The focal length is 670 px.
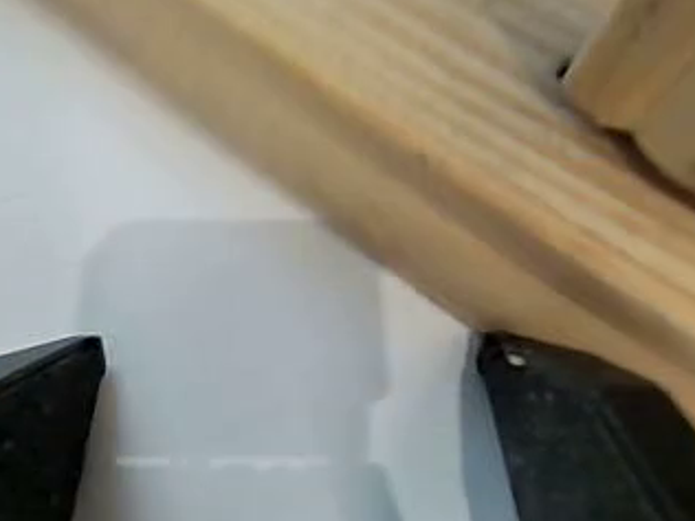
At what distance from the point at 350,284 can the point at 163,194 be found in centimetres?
3.6

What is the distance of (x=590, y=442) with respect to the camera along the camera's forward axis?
69 mm

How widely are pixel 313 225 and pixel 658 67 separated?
57mm

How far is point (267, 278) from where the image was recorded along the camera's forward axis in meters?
0.11

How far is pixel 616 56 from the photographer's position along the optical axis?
82 mm

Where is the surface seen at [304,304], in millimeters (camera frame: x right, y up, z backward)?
(-7, -7, -108)

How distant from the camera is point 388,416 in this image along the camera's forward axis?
0.10m

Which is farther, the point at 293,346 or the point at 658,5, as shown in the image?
the point at 293,346

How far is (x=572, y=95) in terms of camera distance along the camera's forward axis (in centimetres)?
9.2

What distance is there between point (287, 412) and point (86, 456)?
0.03 m

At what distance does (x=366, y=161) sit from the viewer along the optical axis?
9.9 centimetres

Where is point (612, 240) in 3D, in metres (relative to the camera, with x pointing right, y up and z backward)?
(0.033, 0.002, -0.085)

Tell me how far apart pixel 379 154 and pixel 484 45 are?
22mm

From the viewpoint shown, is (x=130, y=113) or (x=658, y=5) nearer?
(x=658, y=5)

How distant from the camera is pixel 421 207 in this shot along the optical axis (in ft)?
0.32

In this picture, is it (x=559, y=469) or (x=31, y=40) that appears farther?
(x=31, y=40)

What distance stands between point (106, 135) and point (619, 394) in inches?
3.74

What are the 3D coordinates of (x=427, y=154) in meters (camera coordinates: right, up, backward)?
(0.011, 0.014, -0.090)

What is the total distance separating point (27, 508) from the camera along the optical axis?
7.3cm

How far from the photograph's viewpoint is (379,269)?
0.11 meters
